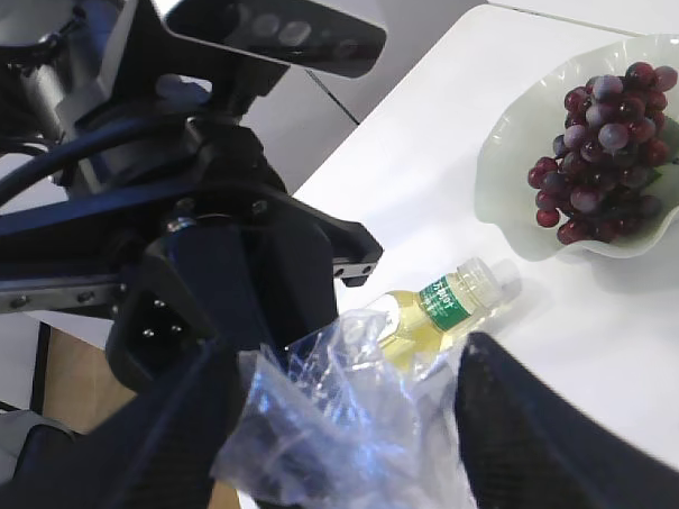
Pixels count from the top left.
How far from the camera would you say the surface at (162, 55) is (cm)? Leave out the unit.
17.1
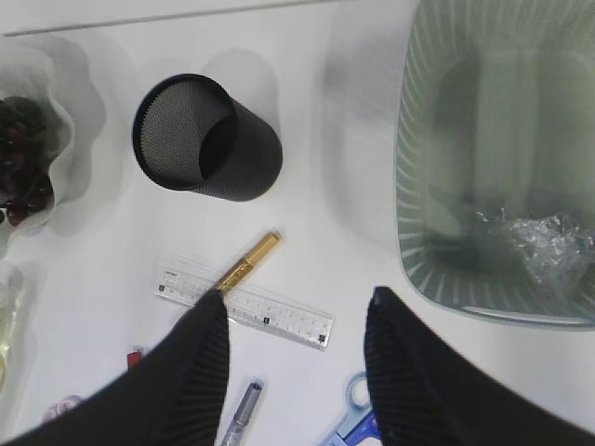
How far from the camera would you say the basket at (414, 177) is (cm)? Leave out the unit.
34.6
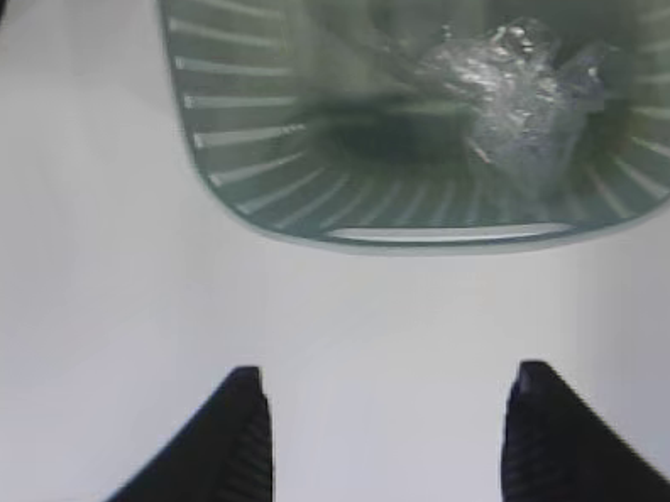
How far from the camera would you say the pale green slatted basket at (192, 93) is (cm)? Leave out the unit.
24.6
